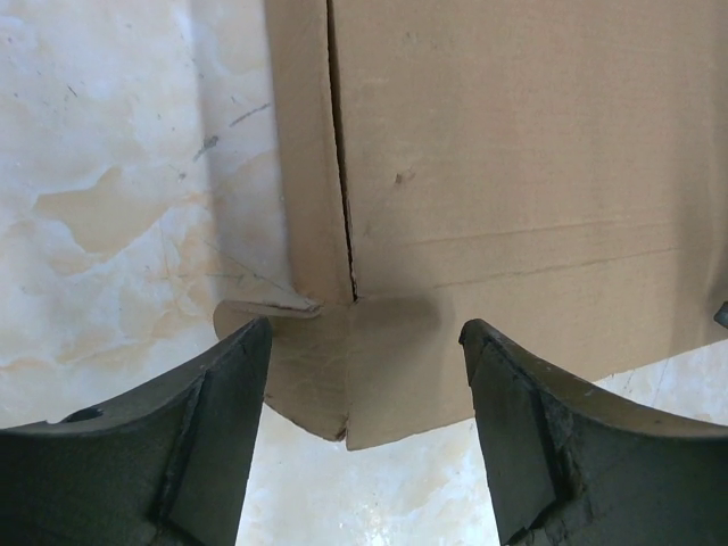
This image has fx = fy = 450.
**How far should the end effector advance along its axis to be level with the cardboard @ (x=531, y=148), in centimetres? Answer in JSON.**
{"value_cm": 6.4}

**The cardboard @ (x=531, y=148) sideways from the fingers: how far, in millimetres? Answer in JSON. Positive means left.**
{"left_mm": -60}

